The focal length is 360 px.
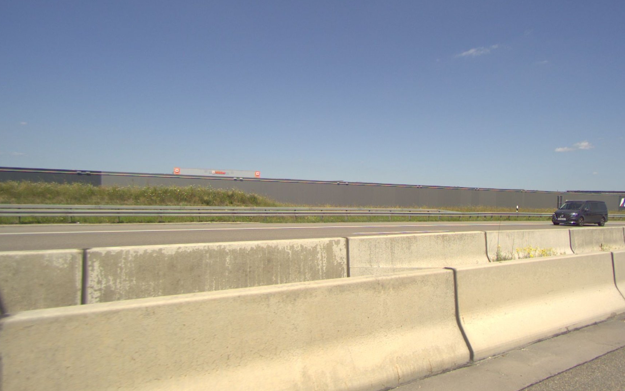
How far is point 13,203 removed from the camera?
17.1 m

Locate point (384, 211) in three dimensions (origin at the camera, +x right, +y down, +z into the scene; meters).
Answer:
(5.43, 1.20, 26.65)

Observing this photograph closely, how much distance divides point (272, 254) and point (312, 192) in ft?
223

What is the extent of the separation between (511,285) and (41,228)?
1652cm

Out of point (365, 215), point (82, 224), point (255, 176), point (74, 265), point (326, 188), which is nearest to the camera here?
point (74, 265)

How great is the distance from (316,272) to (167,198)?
19623 millimetres

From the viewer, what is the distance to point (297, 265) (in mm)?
5294

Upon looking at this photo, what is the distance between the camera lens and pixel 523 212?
1564 inches

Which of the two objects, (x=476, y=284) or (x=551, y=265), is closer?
(x=476, y=284)

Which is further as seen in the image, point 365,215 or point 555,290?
point 365,215

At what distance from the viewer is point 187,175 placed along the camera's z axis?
202ft

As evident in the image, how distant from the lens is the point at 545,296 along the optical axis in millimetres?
4291

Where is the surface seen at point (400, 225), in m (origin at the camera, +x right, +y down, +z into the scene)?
(4.93, 1.59, 19.65)

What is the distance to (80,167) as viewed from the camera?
54178mm

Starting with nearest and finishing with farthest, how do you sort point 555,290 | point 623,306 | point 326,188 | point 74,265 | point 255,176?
1. point 74,265
2. point 555,290
3. point 623,306
4. point 255,176
5. point 326,188

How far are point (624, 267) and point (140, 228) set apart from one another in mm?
15639

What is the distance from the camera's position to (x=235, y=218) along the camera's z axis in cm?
2211

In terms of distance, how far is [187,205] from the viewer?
20.5 meters

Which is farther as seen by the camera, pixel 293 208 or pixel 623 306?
pixel 293 208

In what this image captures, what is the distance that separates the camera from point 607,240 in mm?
10346

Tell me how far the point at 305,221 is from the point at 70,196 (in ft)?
43.1

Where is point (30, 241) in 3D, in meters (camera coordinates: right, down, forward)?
(-7.95, 1.26, 10.43)

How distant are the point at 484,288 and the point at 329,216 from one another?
2129cm
